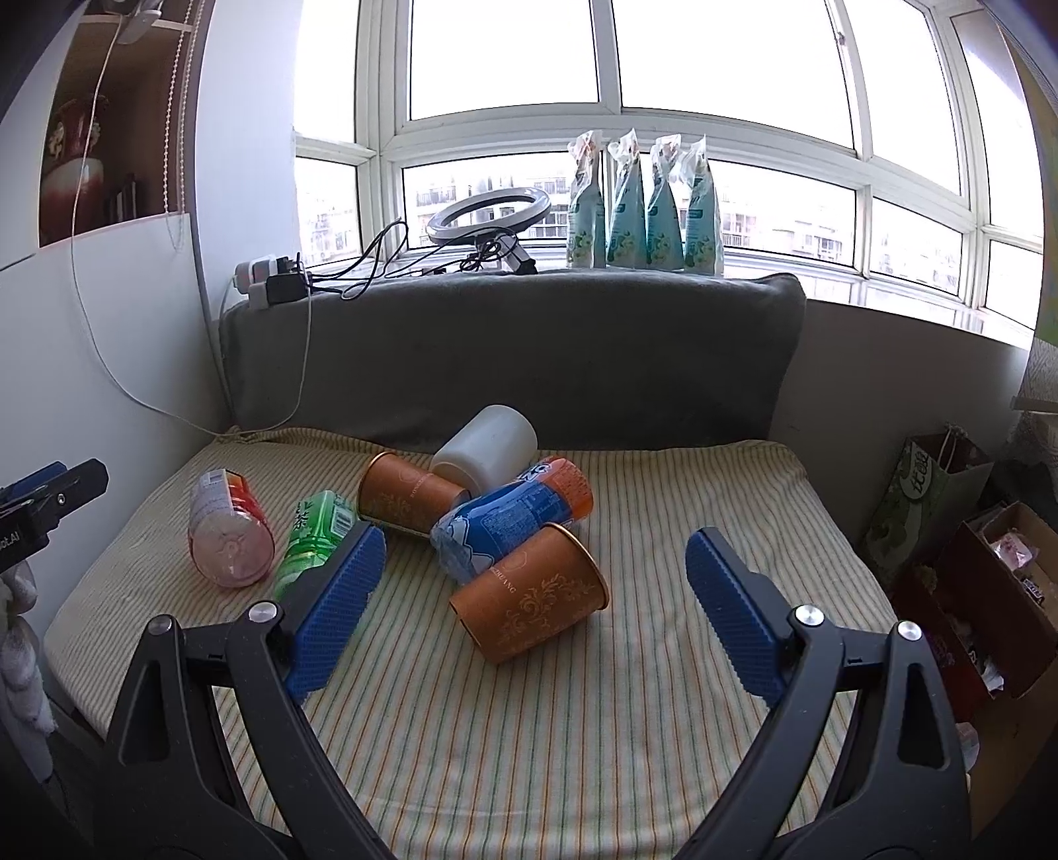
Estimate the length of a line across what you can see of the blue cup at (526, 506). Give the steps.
Actual span ≈ 13.1 cm
Edges: (438, 557), (583, 475)
Span in pixels = sqrt((583 - 438)^2 + (557 - 475)^2) = 167 px
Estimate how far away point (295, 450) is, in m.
0.484
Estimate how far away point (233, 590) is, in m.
0.267
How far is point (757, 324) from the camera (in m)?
0.416
